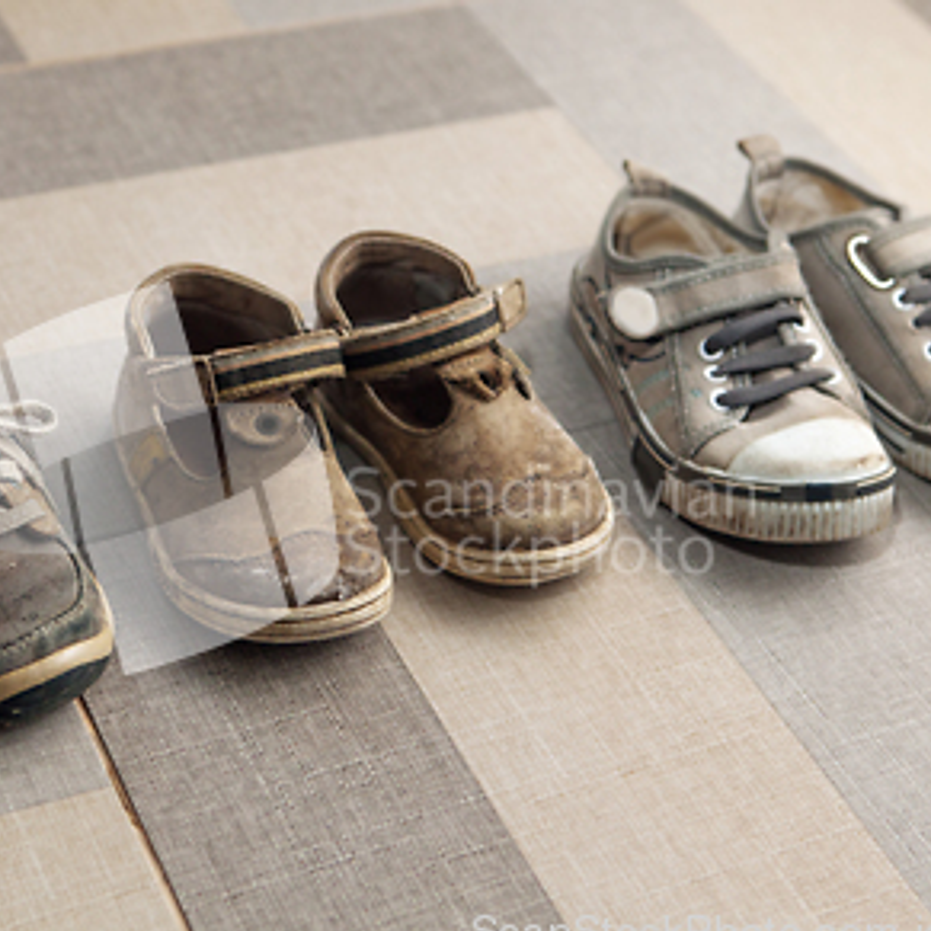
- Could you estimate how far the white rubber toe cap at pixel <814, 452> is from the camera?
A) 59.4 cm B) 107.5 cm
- A
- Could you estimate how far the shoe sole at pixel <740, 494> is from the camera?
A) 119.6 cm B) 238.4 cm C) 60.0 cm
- C
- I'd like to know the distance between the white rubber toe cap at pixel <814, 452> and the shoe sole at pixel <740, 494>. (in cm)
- 2.3 cm
